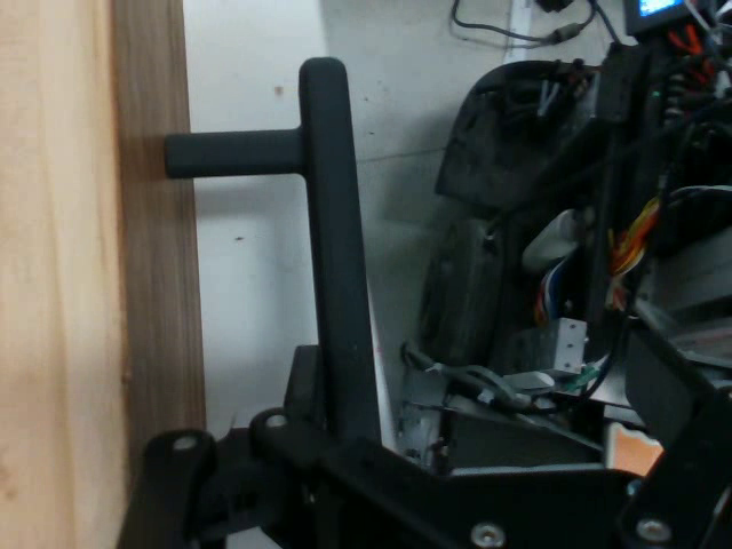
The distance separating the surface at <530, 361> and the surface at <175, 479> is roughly 456 millimeters.
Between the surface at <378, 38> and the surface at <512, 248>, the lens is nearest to the surface at <512, 248>.
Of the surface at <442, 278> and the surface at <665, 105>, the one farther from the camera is the surface at <442, 278>.
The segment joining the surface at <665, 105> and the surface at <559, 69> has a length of 164 millimeters.
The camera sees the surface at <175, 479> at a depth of 115 millimeters.
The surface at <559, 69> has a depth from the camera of 629 millimeters.
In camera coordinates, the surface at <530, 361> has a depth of 541 millimeters.
